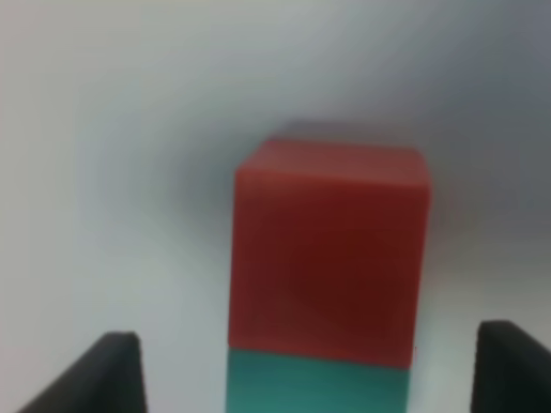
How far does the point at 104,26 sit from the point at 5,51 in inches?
1.15

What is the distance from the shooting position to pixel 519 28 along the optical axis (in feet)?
0.528

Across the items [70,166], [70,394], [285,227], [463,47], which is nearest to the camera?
[70,394]

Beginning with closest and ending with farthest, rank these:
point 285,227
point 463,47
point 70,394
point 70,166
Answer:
1. point 70,394
2. point 285,227
3. point 463,47
4. point 70,166

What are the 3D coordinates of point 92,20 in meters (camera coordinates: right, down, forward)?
(-0.050, -0.050, 0.177)

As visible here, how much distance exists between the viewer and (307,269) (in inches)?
5.37

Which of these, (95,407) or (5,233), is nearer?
(95,407)

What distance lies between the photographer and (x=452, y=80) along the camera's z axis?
0.166m

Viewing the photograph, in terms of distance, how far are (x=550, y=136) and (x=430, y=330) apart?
6.1 cm

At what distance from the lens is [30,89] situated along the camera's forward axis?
0.603ft

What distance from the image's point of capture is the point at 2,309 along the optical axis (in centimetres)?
20.3

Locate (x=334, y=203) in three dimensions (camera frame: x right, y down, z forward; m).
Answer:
(0.012, -0.001, 0.132)

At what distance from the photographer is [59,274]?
0.198m

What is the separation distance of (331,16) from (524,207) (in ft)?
0.232

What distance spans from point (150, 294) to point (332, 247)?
0.080 m

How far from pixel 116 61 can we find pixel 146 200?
0.040m

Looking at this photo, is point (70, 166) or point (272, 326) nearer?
point (272, 326)

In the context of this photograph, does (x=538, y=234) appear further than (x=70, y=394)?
Yes

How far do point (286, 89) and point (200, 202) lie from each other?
4.1 cm

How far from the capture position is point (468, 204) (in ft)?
0.568

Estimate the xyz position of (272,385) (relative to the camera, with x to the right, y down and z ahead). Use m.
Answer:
(-0.001, 0.040, 0.145)

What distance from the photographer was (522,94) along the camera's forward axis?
165 mm

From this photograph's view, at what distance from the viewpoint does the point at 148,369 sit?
0.657ft
